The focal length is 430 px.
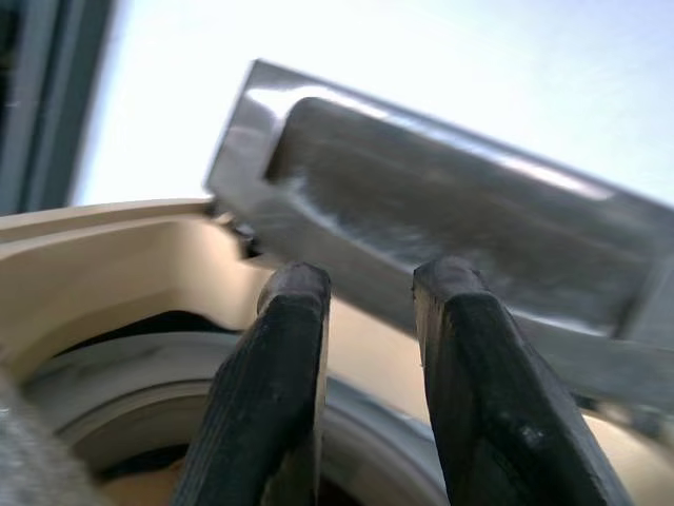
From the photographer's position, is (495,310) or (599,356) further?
(599,356)

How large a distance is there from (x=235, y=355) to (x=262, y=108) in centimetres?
36.8

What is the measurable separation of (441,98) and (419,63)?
1.87 inches

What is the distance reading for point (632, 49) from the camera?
1.350 feet

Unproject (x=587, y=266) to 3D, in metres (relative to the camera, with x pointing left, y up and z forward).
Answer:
(-0.192, -0.014, 0.333)

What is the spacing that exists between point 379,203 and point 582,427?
1.057 feet

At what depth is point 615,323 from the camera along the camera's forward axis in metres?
0.327

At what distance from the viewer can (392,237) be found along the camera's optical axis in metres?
0.376

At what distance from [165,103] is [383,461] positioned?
0.543 m

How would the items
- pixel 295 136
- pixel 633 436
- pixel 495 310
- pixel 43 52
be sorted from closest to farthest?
pixel 495 310, pixel 633 436, pixel 295 136, pixel 43 52

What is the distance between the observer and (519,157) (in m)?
0.350

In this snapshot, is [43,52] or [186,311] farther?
[43,52]

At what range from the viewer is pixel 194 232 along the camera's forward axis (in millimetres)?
389

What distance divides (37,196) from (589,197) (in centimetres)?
74.3

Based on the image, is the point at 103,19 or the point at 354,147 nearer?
the point at 354,147

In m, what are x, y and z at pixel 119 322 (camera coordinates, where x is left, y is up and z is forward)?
(0.181, -0.060, 0.349)

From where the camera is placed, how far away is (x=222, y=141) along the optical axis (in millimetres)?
410

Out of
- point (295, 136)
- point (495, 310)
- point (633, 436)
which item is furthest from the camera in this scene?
point (295, 136)

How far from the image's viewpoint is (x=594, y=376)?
1.067ft

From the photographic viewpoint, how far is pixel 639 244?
0.321 meters

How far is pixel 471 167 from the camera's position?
1.170 ft

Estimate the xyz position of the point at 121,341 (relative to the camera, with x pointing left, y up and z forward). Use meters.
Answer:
(0.185, -0.078, 0.359)

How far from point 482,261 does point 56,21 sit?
650 millimetres
